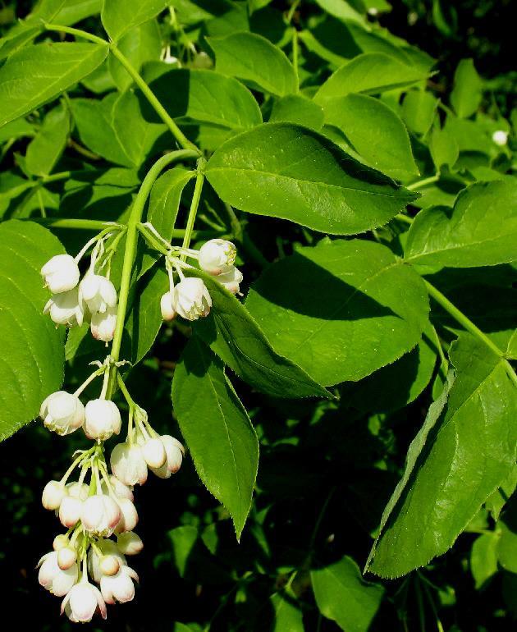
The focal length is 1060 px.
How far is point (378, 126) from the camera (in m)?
0.442
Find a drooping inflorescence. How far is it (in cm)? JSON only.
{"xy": [100, 418], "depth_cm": 32.7}
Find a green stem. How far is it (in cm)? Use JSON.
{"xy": [133, 246], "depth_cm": 33.3}
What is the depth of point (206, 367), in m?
0.371
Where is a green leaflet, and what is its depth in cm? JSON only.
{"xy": [303, 180], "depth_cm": 35.1}
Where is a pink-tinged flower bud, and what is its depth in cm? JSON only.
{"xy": [129, 464], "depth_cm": 34.2}
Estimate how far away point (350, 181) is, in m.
0.343
